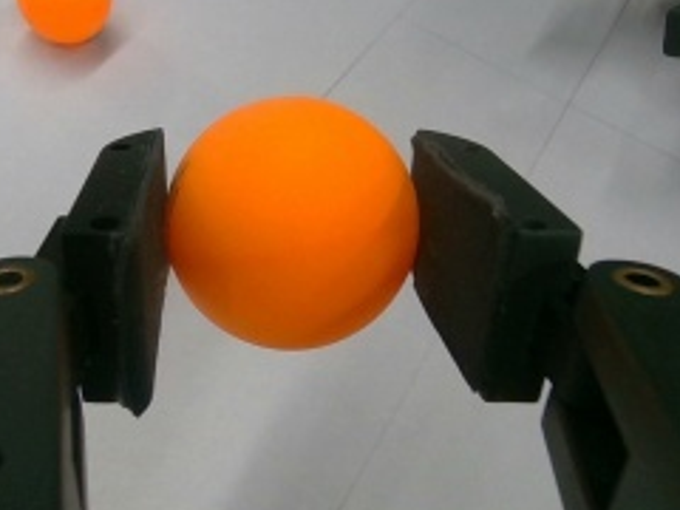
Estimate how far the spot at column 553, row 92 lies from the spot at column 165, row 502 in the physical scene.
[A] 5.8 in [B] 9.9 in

[B] 9.9 in

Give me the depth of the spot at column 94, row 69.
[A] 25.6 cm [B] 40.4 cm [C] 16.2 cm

[A] 25.6 cm

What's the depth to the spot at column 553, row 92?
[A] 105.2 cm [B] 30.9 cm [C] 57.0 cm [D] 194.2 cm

[B] 30.9 cm

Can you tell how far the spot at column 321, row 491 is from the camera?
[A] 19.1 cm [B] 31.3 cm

[A] 19.1 cm

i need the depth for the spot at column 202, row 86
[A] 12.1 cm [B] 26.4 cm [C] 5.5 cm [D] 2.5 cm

[B] 26.4 cm

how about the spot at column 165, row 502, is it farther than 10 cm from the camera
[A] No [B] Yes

[B] Yes

